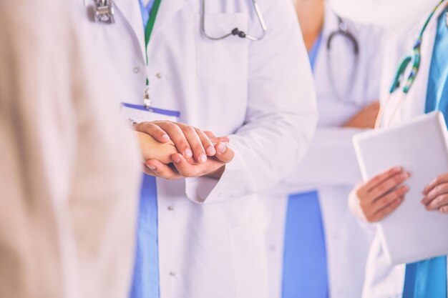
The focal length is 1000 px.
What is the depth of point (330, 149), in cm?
252.0
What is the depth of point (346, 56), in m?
2.682
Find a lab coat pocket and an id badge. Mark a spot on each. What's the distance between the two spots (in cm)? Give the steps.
Lab coat pocket: at (222, 50), depth ≈ 187.3 cm
Id badge: at (148, 113), depth ≈ 179.2 cm
Offset across the image ≈ 17.9 cm
Depth offset = 187.3 − 179.2 = 8.1 cm
Distance = √(offset across the image² + depth offset²) = √(17.9² + 8.1²) = 19.6 cm
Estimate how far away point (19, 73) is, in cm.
112.0
